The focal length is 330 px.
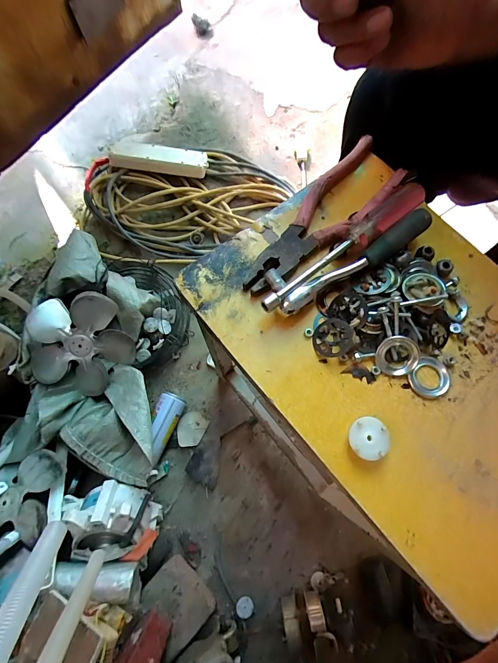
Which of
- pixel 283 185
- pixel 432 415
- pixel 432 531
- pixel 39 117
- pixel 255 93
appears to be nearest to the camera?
pixel 432 531

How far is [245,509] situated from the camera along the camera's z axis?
0.623 m

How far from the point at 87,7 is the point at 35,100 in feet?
0.613

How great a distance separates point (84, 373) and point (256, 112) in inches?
32.13

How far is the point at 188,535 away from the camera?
1.983 ft

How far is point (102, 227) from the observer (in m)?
0.776

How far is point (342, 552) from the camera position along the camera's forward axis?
1.991ft

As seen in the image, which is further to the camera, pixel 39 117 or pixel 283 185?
pixel 283 185

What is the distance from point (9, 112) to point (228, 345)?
686 mm

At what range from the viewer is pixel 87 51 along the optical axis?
0.651 meters

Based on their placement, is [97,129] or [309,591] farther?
[97,129]

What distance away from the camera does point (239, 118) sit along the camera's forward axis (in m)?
0.894

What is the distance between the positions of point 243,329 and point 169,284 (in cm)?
49.8

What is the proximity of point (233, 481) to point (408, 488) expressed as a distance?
1.522 ft

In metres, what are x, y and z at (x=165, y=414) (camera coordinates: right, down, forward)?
(-0.158, 0.158, 0.618)

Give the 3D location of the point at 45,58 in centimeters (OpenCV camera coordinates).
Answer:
(-37.4, -50.3, 59.8)

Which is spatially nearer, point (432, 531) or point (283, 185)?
point (432, 531)

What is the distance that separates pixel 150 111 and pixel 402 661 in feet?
4.460

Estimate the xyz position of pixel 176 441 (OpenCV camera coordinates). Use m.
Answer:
(-0.145, 0.219, 0.649)

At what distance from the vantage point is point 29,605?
0.221 meters

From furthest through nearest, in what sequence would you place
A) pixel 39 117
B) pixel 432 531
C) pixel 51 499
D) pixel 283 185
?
pixel 283 185
pixel 39 117
pixel 51 499
pixel 432 531

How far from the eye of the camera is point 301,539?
0.613 m

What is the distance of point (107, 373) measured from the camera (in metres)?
0.604
